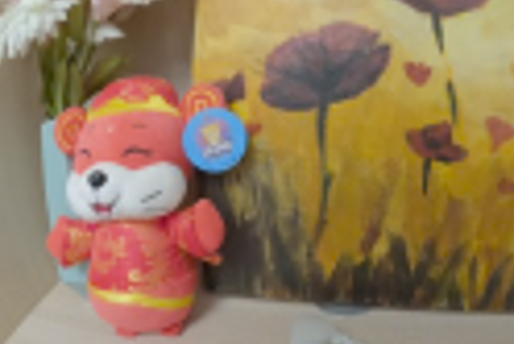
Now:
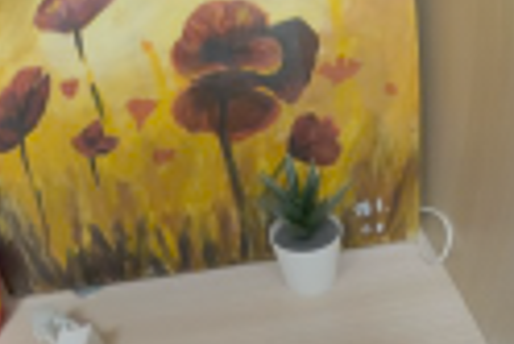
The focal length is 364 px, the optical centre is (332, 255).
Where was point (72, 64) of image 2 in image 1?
[426, 48]
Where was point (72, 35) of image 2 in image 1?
[429, 17]
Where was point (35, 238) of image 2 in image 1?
[295, 229]
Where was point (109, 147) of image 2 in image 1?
[454, 157]
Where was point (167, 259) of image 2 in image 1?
[469, 294]
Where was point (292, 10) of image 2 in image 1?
out of view
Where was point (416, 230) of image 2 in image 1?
out of view
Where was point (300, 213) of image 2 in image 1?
out of view
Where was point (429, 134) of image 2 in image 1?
out of view
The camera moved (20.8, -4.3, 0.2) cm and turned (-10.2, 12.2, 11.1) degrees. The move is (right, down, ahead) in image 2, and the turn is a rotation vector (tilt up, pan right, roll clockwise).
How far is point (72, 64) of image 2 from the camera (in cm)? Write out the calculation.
Same point in image 1: (426, 48)
Lens distortion: too large to triangulate
Depth by eye ≈ 21.2 cm
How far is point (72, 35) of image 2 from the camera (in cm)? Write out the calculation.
Same point in image 1: (429, 17)
Lens distortion: too large to triangulate
Depth by eye ≈ 19.8 cm
